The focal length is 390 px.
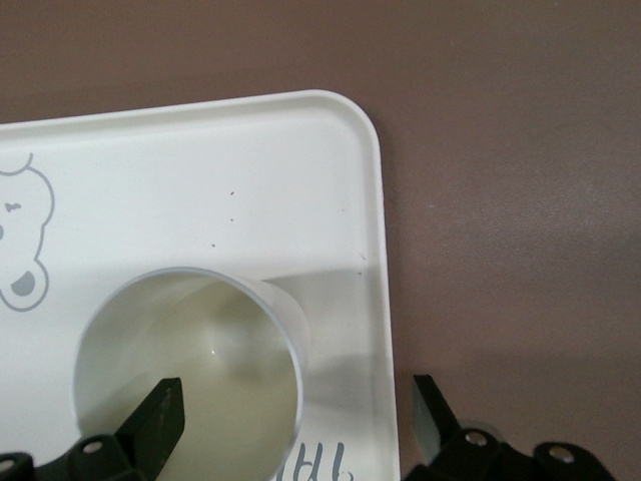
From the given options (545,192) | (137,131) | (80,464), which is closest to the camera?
(80,464)

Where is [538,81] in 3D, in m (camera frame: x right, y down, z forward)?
(0.106, -0.079, 0.189)

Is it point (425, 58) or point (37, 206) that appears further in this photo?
point (37, 206)

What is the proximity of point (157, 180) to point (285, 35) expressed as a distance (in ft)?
0.340

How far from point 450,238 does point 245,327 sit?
112mm

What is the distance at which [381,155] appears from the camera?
0.197 metres

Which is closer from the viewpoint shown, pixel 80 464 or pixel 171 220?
pixel 80 464

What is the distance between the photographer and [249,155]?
0.202 m

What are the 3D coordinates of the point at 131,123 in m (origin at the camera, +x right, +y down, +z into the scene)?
(-0.103, -0.064, 0.207)

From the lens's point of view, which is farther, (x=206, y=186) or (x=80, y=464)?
(x=206, y=186)

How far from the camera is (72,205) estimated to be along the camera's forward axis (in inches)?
8.44

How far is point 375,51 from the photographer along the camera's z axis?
19.9cm

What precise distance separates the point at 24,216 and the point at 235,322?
13.8 centimetres

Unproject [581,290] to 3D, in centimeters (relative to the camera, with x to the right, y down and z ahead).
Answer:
(12.3, 2.3, 18.3)

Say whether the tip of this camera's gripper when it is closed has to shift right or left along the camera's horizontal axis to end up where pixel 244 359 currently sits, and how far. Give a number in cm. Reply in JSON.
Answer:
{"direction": "left", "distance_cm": 2.9}

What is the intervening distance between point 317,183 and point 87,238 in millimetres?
131

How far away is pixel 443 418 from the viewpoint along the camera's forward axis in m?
0.116

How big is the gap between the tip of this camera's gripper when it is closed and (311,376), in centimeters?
3.3

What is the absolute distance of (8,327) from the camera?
217mm

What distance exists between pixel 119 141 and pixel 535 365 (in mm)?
244

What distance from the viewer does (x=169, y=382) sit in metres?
0.141

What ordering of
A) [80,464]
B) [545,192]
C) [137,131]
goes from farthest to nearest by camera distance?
1. [137,131]
2. [545,192]
3. [80,464]

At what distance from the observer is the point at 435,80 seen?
0.195 m

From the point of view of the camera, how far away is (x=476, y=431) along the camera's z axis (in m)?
0.105

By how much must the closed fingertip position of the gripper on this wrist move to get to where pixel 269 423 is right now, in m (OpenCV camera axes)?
(-0.013, 0.020, 0.007)

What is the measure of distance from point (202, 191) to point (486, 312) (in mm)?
157

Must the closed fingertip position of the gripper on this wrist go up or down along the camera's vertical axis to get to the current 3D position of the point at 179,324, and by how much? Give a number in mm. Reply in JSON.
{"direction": "up", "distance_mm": 21}
